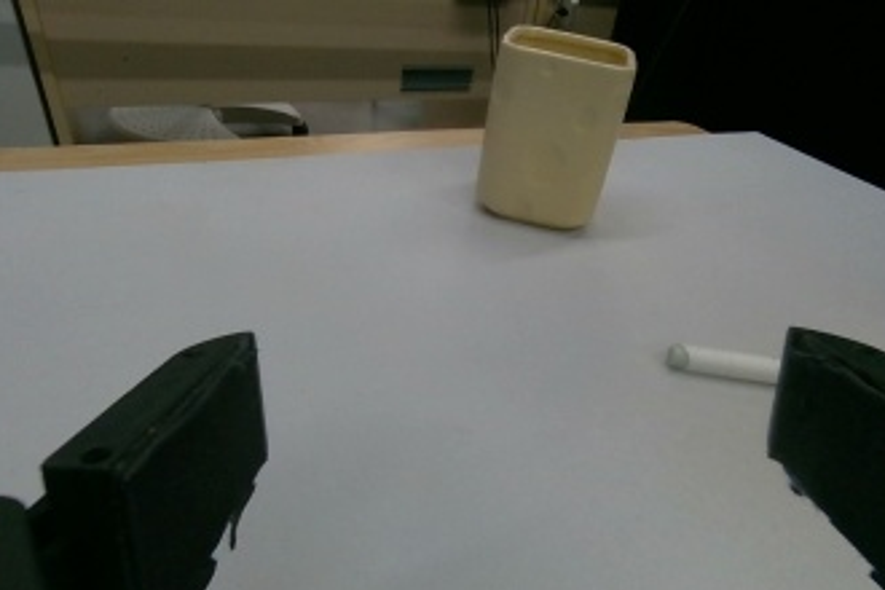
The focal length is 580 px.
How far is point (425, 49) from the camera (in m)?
1.513
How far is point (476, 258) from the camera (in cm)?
35.5
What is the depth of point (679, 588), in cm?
19.6
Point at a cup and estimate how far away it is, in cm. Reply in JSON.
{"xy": [564, 73], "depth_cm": 33.2}
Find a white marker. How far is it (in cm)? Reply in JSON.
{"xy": [693, 358], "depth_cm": 29.1}
